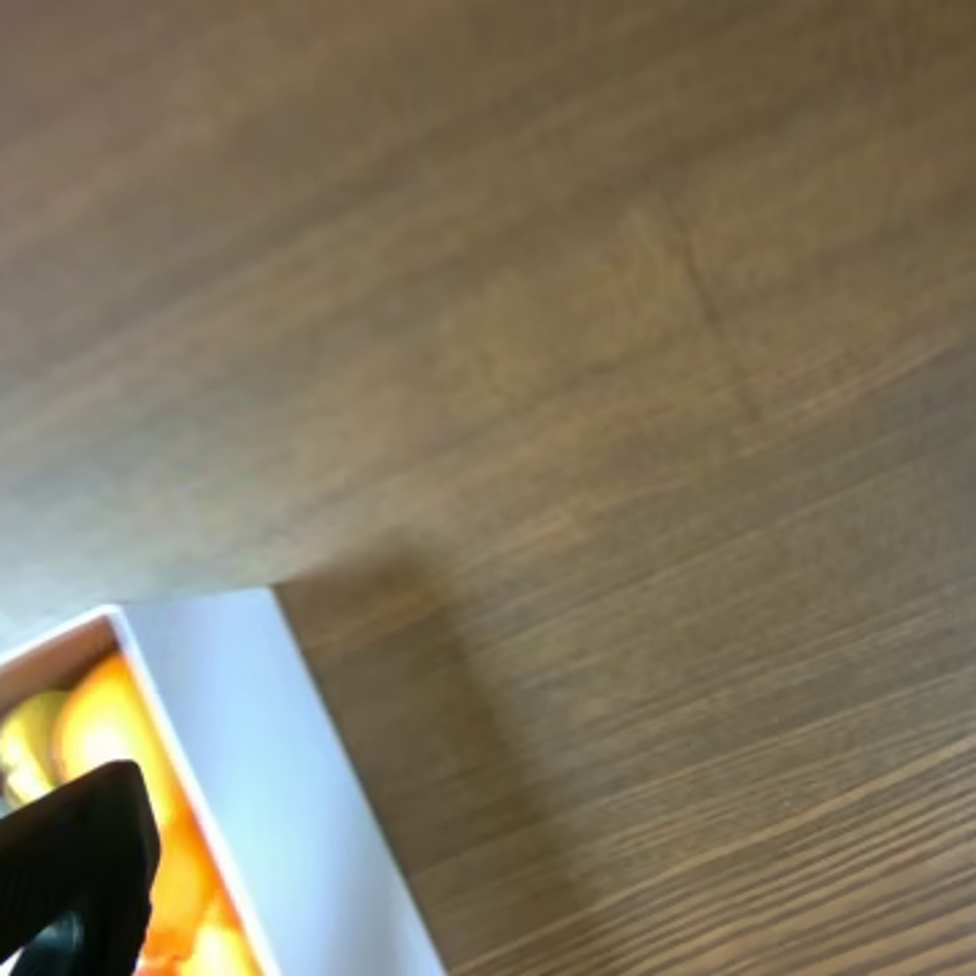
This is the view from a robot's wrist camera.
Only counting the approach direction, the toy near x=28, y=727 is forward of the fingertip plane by 157 mm.
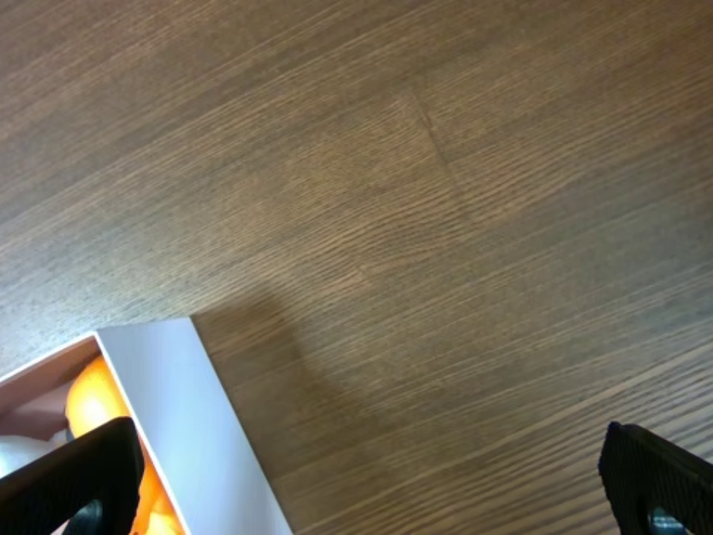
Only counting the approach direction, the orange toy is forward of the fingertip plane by 127 mm.
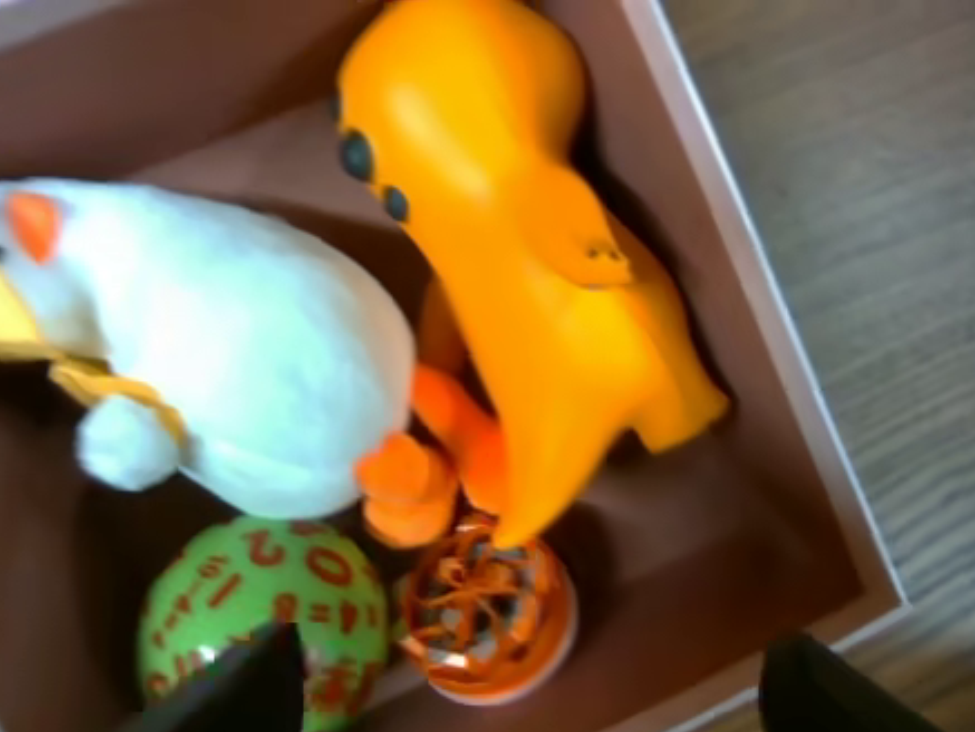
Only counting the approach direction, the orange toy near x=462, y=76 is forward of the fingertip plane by 123 mm.
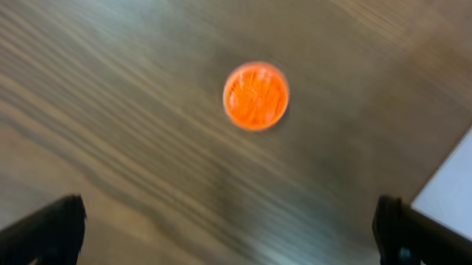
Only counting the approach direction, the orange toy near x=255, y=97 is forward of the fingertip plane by 143 mm.
